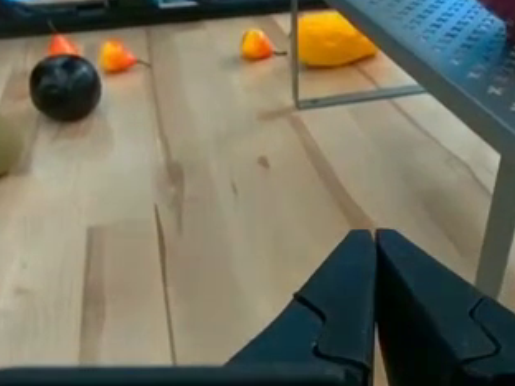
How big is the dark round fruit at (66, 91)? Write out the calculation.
True size ≈ 5.7 cm
Edge pixels: (66, 55), (66, 121)
Size in pixels = 121 − 55 = 66 px
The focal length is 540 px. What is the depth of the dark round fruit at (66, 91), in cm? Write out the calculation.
Depth = focal length × true size / size in pixels = 540 × 5.7 / 66 = 46.6 cm
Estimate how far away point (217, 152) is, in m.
0.43
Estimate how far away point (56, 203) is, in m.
0.37
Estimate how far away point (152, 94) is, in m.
0.52
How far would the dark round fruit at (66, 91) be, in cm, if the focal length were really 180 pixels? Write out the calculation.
Depth = focal length × true size / size in pixels = 180 × 5.7 / 66 = 15.5 cm
